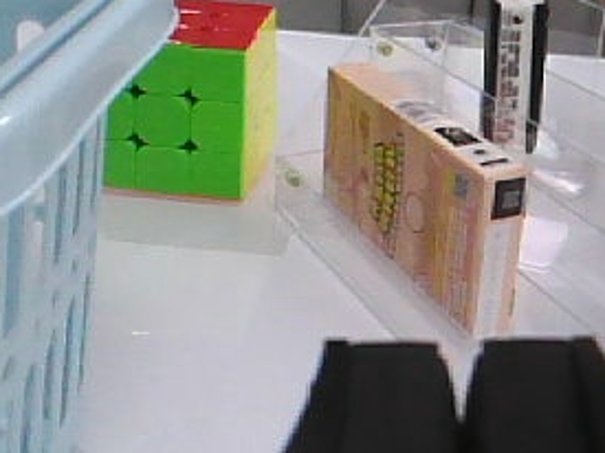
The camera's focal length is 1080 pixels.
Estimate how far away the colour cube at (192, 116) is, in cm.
63.4
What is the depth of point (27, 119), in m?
0.227
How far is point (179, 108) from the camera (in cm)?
58.4
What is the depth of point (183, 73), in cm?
57.6
